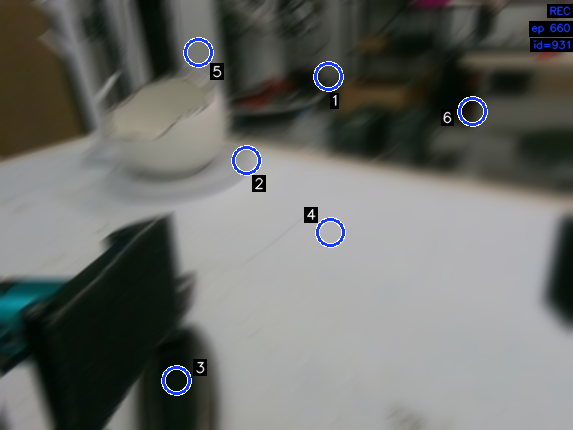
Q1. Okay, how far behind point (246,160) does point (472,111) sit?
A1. Around 7.0 ft

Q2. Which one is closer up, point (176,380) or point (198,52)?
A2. Point (176,380)

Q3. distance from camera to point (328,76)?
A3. Around 11.5 ft

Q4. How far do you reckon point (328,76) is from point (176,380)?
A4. Around 11.7 ft

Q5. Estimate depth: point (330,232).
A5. Around 1.2 ft

